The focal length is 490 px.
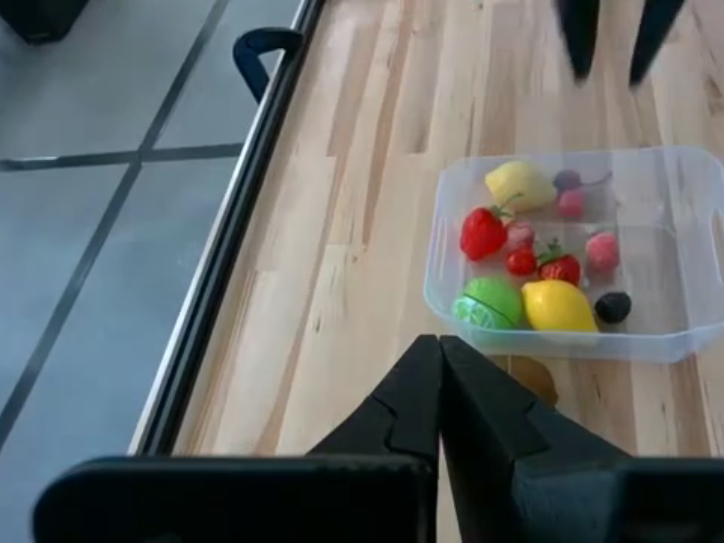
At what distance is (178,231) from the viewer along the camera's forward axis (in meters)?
1.767

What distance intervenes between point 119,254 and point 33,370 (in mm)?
452

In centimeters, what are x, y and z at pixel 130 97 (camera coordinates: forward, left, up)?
(229.6, 104.2, 78.8)

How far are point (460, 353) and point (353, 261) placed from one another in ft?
1.201

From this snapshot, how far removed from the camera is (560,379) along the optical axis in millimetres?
352

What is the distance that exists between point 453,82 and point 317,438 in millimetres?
403

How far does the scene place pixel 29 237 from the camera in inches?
77.94

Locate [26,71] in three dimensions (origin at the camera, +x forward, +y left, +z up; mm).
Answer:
(2668, 1731, 1035)

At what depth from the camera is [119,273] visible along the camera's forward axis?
5.720 ft

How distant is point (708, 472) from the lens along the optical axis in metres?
0.033

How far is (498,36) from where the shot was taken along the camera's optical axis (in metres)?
0.562

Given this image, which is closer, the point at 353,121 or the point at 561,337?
the point at 561,337

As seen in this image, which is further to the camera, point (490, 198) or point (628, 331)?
point (490, 198)

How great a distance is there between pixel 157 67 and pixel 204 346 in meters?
2.304

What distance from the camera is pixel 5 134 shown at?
7.891ft

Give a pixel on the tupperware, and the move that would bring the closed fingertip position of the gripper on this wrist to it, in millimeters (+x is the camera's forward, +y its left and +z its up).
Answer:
(714, 258), offset (246, -254, 30)

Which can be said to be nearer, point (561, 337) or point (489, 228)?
point (561, 337)

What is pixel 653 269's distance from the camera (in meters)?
0.366
